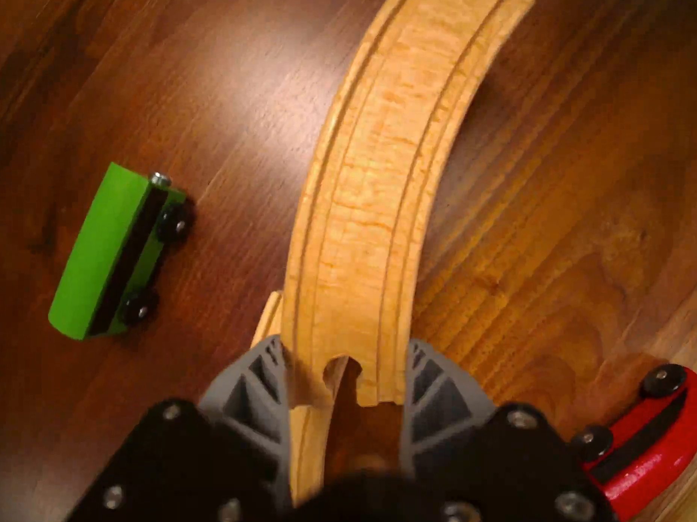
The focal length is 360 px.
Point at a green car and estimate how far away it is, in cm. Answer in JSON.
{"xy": [136, 214], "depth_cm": 13.6}
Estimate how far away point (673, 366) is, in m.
0.134
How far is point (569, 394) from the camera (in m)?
0.148
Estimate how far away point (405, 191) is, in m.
0.112
